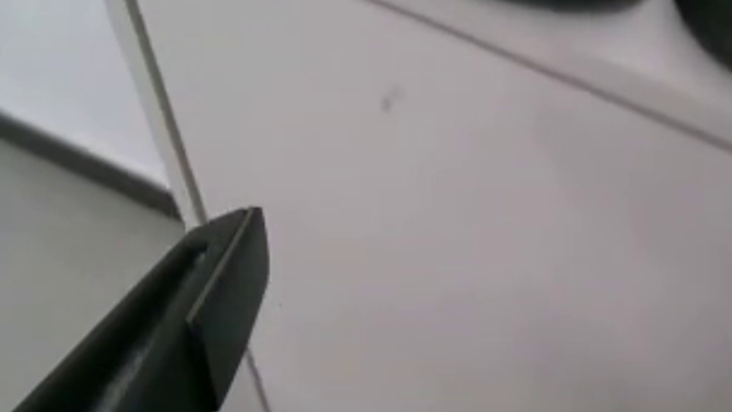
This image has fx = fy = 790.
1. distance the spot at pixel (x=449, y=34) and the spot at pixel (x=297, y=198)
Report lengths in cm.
12.2 cm.
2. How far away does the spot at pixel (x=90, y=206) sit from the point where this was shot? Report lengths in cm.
114.3 cm.
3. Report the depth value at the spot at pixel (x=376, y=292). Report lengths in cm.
35.2 cm.
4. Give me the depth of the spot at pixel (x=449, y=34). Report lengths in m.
0.220 m.
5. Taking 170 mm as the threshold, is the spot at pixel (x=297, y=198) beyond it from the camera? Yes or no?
Yes.
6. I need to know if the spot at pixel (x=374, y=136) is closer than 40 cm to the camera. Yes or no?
Yes.
